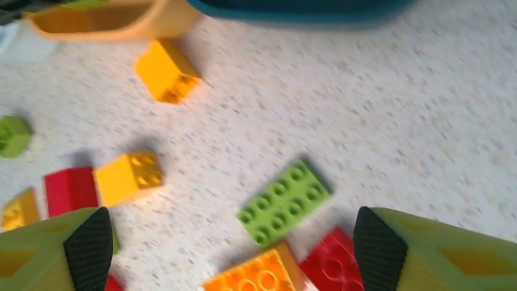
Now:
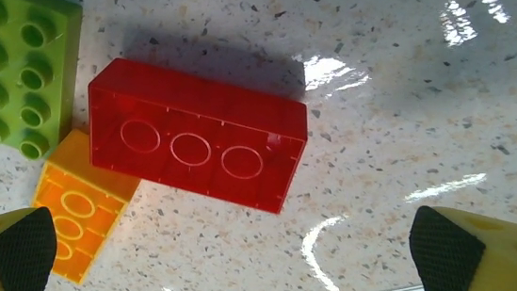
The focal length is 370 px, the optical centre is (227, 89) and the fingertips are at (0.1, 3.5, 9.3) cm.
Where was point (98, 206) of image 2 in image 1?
[277, 289]
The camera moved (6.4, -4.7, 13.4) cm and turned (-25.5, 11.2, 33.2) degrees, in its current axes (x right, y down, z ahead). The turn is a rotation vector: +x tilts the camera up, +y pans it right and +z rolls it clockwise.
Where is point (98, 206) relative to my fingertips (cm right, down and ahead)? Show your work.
Same point in image 1: (277, 289)
Lens distortion: small
Without the rotation = (277, 289) rotated by (25.5, -11.2, -33.2) degrees = (251, 81)
Parallax in x = 251 - 98 = 153 px
Pixels from centre = 251 - 227 = 24 px
Depth = (focal length * move right - pixels from centre * move ahead) / parallax = (370 * 6.4 - 24 * 13.4) / 153 = (2368 - 321.6) / 153 = 2046.4 / 153 = 13.4 cm
Right of the camera = (x - centre x) * depth / focal length = (98 - 227) * 13.4 / 370 = -4.7 cm
Down from the camera = (y - centre y) * depth / focal length = (206 - 89) * 13.4 / 370 = 4.2 cm
From the fingertips = (right, down, depth) - fingertips = (-4.7, 4.2, 13.4) - (0.1, 3.5, 9.3) = (-4.8, 0.7, 4.1) cm
Between the fingers? no
